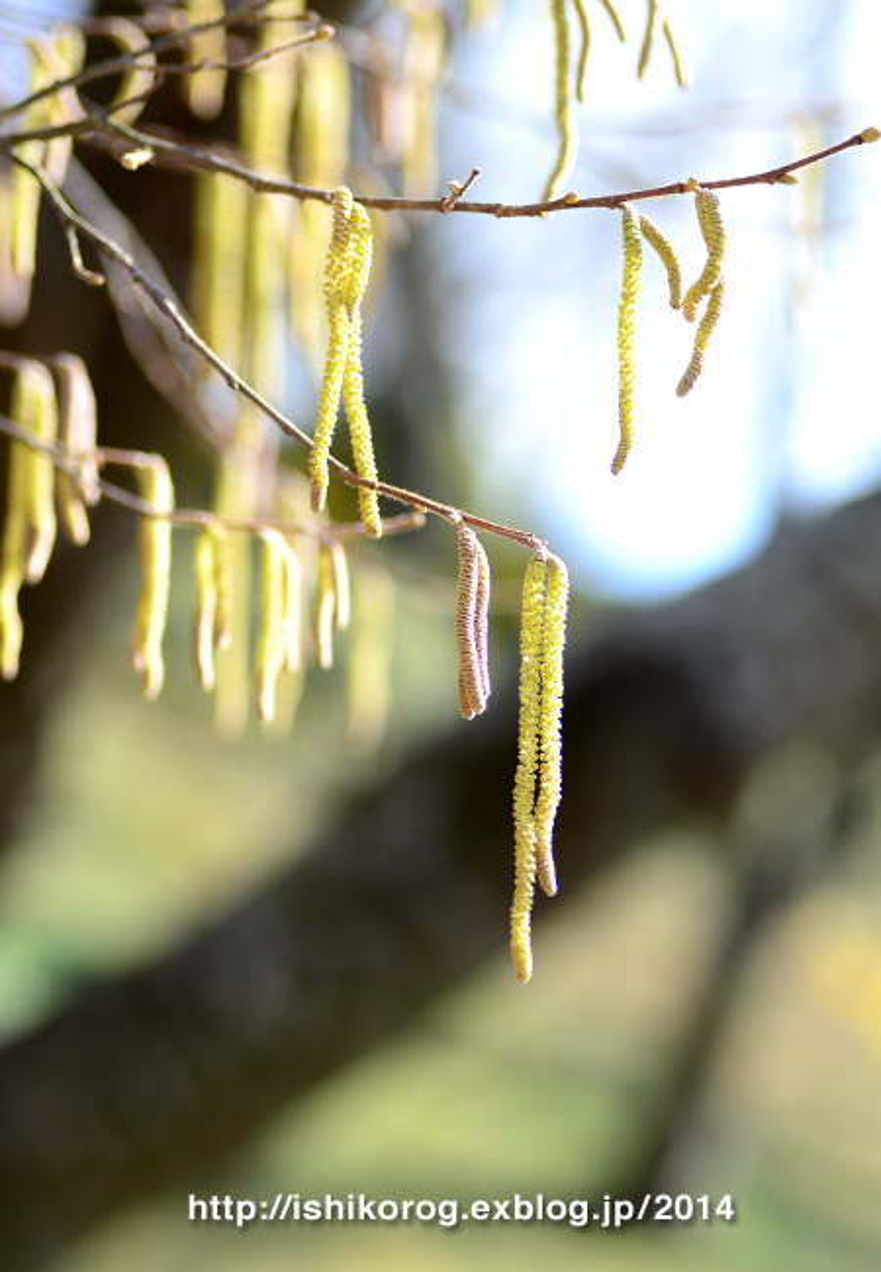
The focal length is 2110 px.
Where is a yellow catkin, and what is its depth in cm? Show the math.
Pixel: (527, 768)
Opposite edges: (519, 979), (535, 556)
Apparent size = √((535 - 519)² + (979 - 556)²) = 423 px
Real size ≈ 7.3 cm
Depth = focal length · real size / apparent size = 2110 · 7.3 / 423 = 36.4 cm
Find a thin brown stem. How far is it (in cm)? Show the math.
Pixel: (392, 202)
Opposite edges: (16, 137), (862, 143)
Apparent size = √((862 - 16)² + (143 - 137)²) = 846 px
Real size ≈ 14.7 cm
Depth = focal length · real size / apparent size = 2110 · 14.7 / 846 = 36.7 cm
